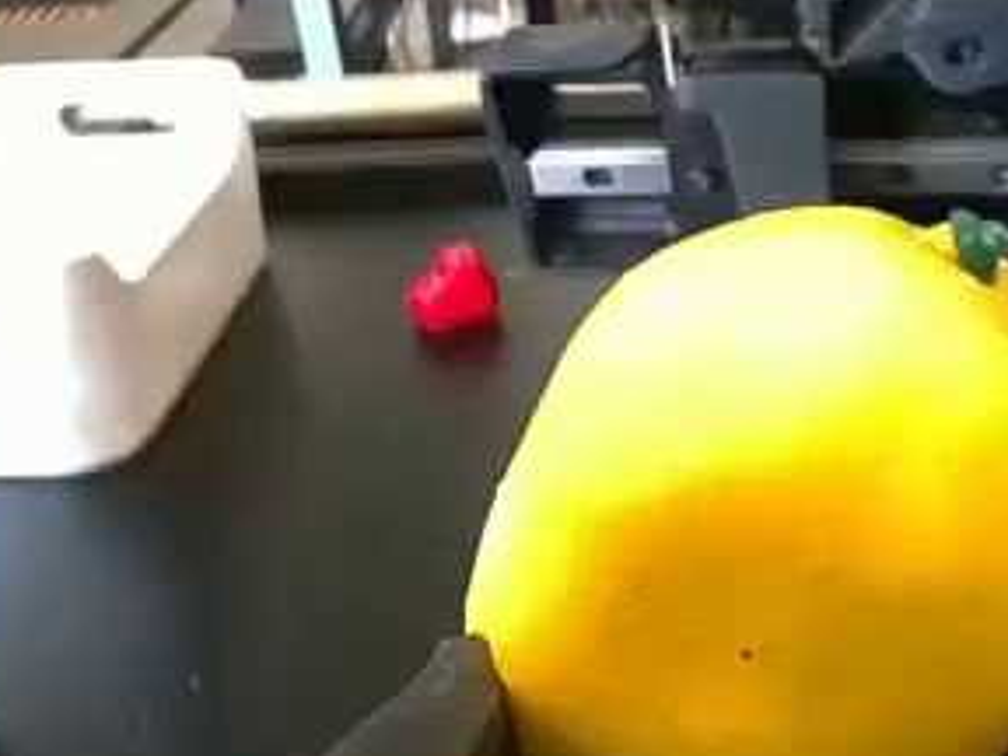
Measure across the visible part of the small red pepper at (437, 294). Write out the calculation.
Actual size ≈ 3.5 cm
Opposite edges: (408, 304), (491, 276)
Size in the image = √((491 - 408)² + (304 - 276)²) = 88 px
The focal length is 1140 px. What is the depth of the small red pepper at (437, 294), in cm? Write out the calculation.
Depth = focal length · actual size / size in the image = 1140 · 3.5 / 88 = 45.3 cm
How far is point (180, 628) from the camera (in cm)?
32.9
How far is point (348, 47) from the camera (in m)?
1.54
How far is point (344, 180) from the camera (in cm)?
55.9
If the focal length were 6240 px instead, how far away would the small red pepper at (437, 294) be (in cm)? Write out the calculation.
Depth = focal length · actual size / size in the image = 6240 · 3.5 / 88 = 248.2 cm
